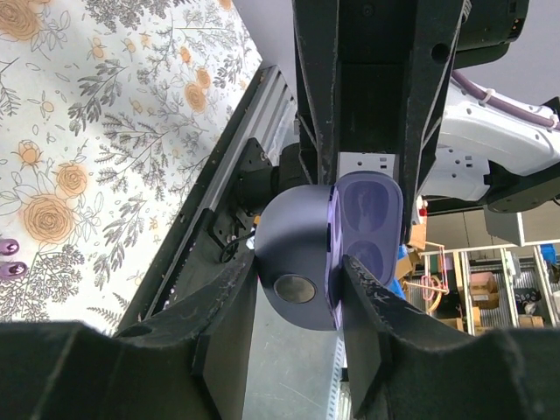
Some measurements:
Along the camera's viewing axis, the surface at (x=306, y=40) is 16 cm out.
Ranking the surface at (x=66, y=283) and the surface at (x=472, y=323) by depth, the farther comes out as the surface at (x=472, y=323).
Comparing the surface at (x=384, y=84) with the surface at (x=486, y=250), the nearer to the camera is the surface at (x=384, y=84).
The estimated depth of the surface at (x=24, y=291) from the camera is 30 cm.
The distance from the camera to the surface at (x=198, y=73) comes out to 53 cm.
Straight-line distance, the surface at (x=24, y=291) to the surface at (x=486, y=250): 463 cm.
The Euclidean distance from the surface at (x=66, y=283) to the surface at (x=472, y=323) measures 414 cm.
